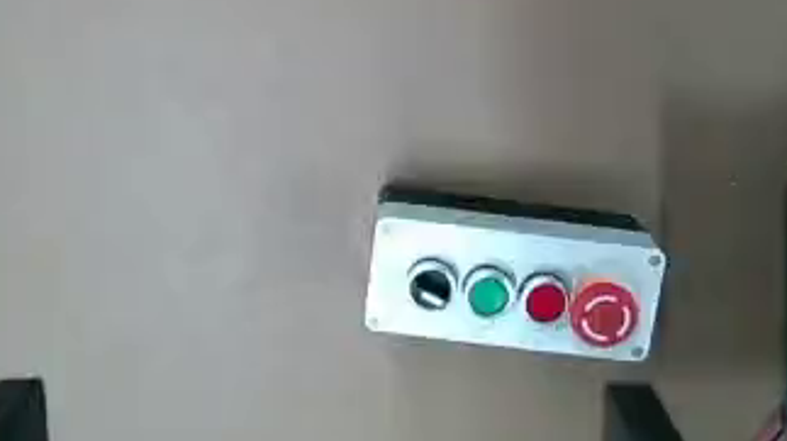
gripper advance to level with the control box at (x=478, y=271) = 38.5 centimetres
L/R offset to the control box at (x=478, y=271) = 5.8 centimetres right
